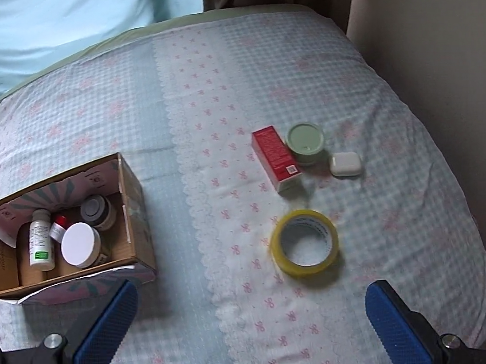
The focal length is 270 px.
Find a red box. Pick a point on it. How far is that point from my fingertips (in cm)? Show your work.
Where the fingertips would meet: pixel (250, 280), depth ≈ 12.9 cm
Red box: pixel (276, 160), depth ≈ 42.7 cm
Forward = object depth − fingertip depth = 42.7 − 12.9 = 29.8 cm
Right of the fingertips ≈ 4.4 cm
Down from the fingertips ≈ -10.9 cm
Distance = √(forward² + right² + down²) = √(29.8² + 4.4² + (-10.9)²) = 32.0 cm
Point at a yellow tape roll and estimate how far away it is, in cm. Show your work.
Location: (319, 225)
Edges: (273, 258), (334, 227)
Span in pixels = √((334 − 273)² + (258 − 227)²) = 68 px
Real span ≈ 10.1 cm
Depth = focal length × real span / span in pixels = 270 × 10.1 / 68 = 40.1 cm
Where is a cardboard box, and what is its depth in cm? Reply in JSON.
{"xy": [77, 181], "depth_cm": 37.3}
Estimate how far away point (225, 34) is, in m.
0.61
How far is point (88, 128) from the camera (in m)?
0.50
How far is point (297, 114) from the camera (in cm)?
50.4
